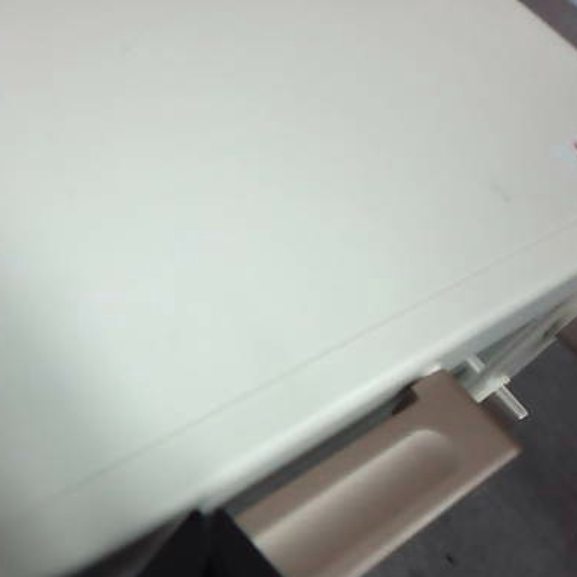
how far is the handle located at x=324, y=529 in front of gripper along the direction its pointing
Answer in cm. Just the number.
0.9
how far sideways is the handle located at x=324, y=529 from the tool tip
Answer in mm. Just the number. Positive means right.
+21
